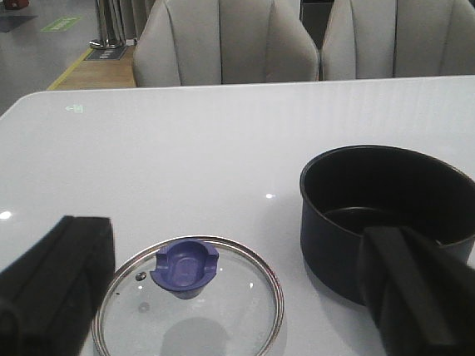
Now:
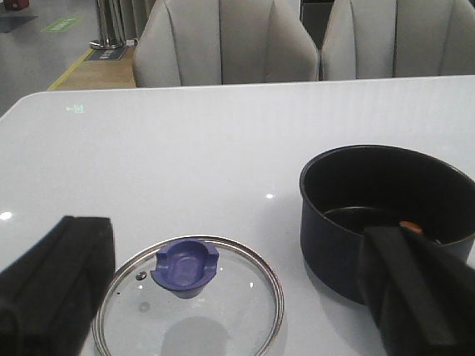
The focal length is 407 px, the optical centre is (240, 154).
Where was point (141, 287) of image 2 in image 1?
[140, 287]
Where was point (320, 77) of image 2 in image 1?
[320, 77]
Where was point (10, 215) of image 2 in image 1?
[9, 214]
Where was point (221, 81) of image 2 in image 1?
[221, 81]
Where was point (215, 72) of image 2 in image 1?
[214, 72]
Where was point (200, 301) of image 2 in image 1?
[199, 302]
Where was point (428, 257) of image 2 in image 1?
on the gripper
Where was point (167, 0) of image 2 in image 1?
[167, 0]
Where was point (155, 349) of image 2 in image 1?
[154, 350]
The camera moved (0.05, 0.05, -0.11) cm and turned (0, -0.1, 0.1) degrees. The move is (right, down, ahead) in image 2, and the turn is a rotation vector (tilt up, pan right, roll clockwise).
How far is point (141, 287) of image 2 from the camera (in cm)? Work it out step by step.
Match in image 1: (140, 287)
Lens distortion: small
Corrected for the turn = (140, 287) rotated by (0, 0.1, -0.1) degrees = (141, 287)
Parallax in x = 141 - 141 = 0 px, too small to triangulate
Depth by eye ≈ 40.8 cm
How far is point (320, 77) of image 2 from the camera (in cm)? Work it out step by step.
Match in image 1: (320, 77)
Lens distortion: small
Corrected for the turn = (320, 77) rotated by (0, 0.1, -0.1) degrees = (321, 77)
Parallax in x = 321 - 320 = 1 px, too small to triangulate
Depth by eye ≈ 111.1 cm
